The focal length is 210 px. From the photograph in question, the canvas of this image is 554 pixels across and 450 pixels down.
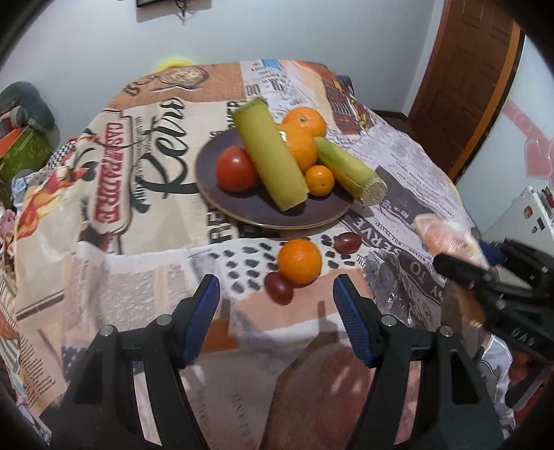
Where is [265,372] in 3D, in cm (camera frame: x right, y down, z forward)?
(-0.9, 10.7, 12.5)

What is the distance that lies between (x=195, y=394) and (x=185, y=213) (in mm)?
169

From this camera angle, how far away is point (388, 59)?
120.2 centimetres

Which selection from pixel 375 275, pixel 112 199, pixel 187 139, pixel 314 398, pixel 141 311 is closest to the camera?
pixel 314 398

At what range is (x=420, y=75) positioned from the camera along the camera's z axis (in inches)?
51.75

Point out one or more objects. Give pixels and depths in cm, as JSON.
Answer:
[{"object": "tomato", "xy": [237, 168], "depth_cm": 19.7}, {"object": "small mandarin", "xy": [320, 180], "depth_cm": 21.8}]

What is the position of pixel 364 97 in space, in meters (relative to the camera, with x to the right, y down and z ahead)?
(0.748, -1.096, 1.504)

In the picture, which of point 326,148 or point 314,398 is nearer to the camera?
point 314,398

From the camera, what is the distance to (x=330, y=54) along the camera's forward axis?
1108mm

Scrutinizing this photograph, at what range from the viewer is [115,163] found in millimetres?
242

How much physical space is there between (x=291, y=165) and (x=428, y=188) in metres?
0.255

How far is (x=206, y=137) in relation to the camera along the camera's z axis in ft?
0.974

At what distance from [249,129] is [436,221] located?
6.95 inches

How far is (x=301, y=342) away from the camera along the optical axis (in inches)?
5.58

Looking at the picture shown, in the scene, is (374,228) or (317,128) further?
(317,128)

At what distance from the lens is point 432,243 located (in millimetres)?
129

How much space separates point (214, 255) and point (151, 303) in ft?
0.240

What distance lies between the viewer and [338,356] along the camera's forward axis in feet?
0.435
